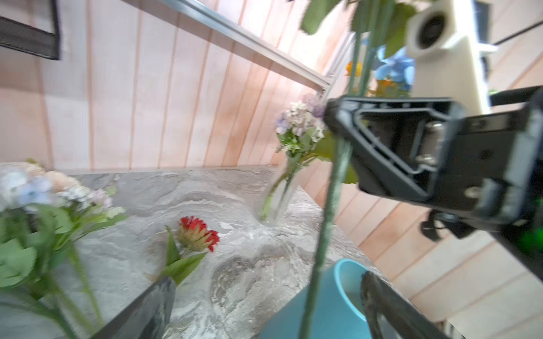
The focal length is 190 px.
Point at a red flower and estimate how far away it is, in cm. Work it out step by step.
Location: (196, 238)
Edges: (179, 225), (214, 245)
Span in pixels = √((214 - 179)² + (245 - 225)²) = 40 px
Real span ≈ 7.9 cm
Depth = focal length × real span / span in pixels = 190 × 7.9 / 40 = 37.5 cm
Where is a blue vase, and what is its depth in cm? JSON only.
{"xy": [338, 321], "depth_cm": 19.4}
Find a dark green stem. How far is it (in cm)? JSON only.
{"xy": [344, 147], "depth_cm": 12.7}
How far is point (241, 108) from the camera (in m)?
0.626
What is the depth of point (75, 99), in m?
0.381
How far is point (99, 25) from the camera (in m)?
0.345
